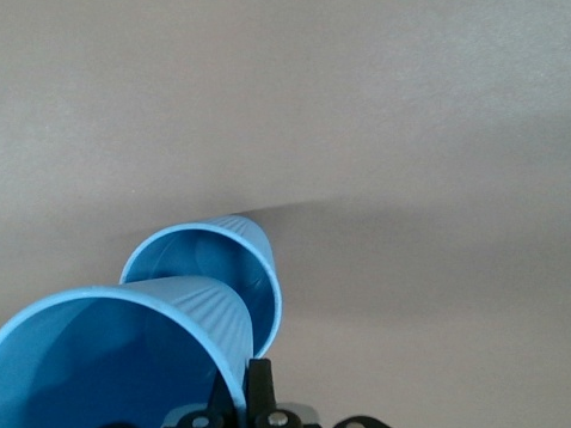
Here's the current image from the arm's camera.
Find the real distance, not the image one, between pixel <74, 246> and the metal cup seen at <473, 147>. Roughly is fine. I can't find the metal cup in this picture.
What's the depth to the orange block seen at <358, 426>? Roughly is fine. There isn't an orange block in this view.
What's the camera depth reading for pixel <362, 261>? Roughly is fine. 333 millimeters
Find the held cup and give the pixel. <96, 393>
